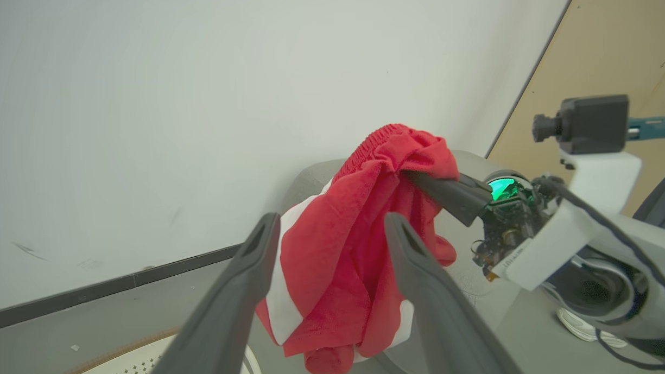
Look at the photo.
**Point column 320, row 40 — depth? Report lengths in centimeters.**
57.9 cm.

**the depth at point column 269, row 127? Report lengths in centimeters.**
Its depth is about 61.8 cm.

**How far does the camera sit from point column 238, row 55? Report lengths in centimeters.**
That's 49.2 cm.

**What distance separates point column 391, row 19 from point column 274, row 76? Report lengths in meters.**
That's roughly 0.348 m.

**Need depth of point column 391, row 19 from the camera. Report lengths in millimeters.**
Looks like 662 mm.

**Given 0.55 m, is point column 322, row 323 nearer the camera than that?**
Yes

